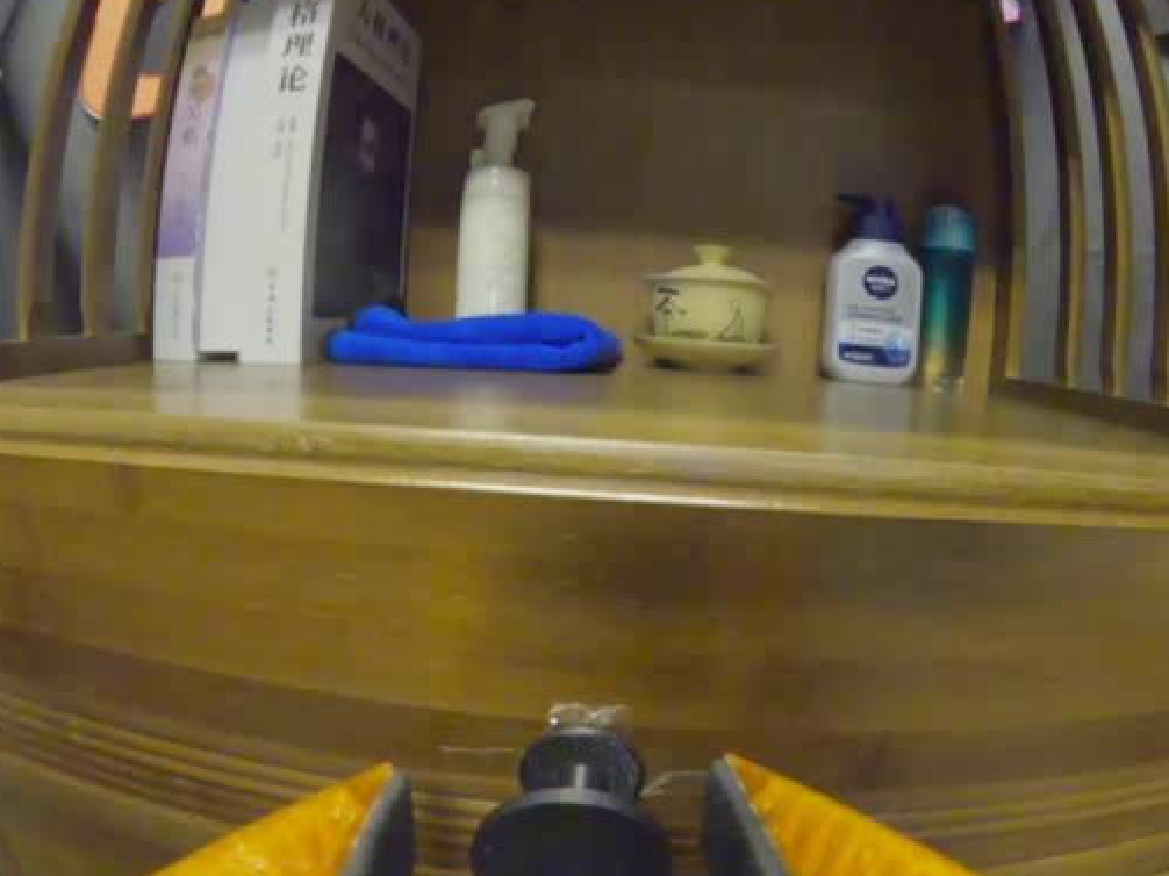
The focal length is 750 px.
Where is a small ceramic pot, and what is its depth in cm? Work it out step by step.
Location: (700, 298)
Endpoints: (648, 287), (766, 296)
Apparent size = sqrt((766 - 648)^2 + (296 - 287)^2) = 118 px
True size ≈ 6.8 cm
Depth = focal length * true size / apparent size = 750 * 6.8 / 118 = 43.2 cm
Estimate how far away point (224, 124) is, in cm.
32.7
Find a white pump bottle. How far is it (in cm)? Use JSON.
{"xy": [496, 198], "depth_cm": 43.1}
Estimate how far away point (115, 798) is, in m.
0.179
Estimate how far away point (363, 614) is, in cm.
15.7
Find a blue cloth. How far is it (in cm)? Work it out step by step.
Location: (514, 338)
Endpoints: (336, 334), (619, 345)
Apparent size = sqrt((619 - 336)^2 + (345 - 334)^2) = 283 px
True size ≈ 14.1 cm
Depth = focal length * true size / apparent size = 750 * 14.1 / 283 = 37.4 cm
